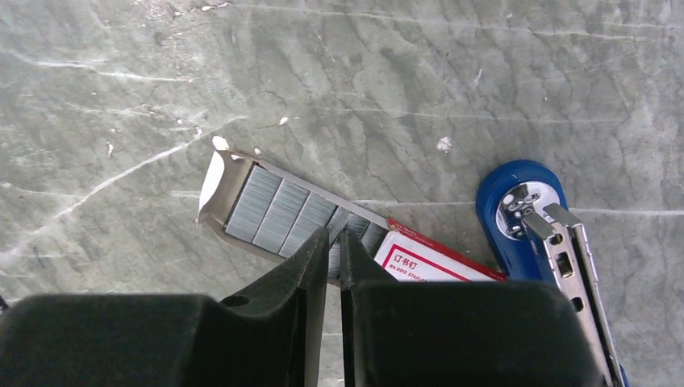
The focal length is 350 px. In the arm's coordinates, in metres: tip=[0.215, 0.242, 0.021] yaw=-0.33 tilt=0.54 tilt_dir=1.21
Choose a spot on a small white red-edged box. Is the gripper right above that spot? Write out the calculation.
Small white red-edged box: pixel (416, 258)
Where the gripper would land: (335, 222)
Gap right in the image ≈ 0.037 m
Gap up in the image ≈ -0.016 m
Image right, in the arm's axes = (cos(yaw), sin(yaw)) = (cos(-0.33), sin(-0.33)) = (0.946, -0.324)
Image up, in the arm's axes = (-sin(yaw), cos(yaw)) = (0.324, 0.946)
Move = gap right × image right + gap up × image up = 0.037 × (0.946, -0.324) + (-0.016) × (0.324, 0.946) = (0.030, -0.027) m
Goal = tip + move = (0.215, 0.242) + (0.030, -0.027) = (0.245, 0.215) m
Distance to move = √(0.030² + (-0.027)²) = 0.040 m
Lined up (within 0.02 m)? 0.040 ≥ 0.02, so no
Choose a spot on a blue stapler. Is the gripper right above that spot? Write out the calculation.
Blue stapler: pixel (535, 231)
Where the gripper would land: (335, 222)
Gap right in the image ≈ 0.080 m
Gap up in the image ≈ 0.005 m, ignoring height (the point only appears below the landing spot because of the viewpoint)
Image right, in the arm's axes = (cos(yaw), sin(yaw)) = (cos(-0.33), sin(-0.33)) = (0.946, -0.324)
Image up, in the arm's axes = (-sin(yaw), cos(yaw)) = (0.324, 0.946)
Move = gap right × image right + gap up × image up = 0.080 × (0.946, -0.324) + 0.005 × (0.324, 0.946) = (0.077, -0.021) m
Goal = tip + move = (0.215, 0.242) + (0.077, -0.021) = (0.292, 0.221) m
Distance to move = √(0.077² + (-0.021)²) = 0.080 m
Lined up (within 0.02 m)? 0.080 ≥ 0.02, so no
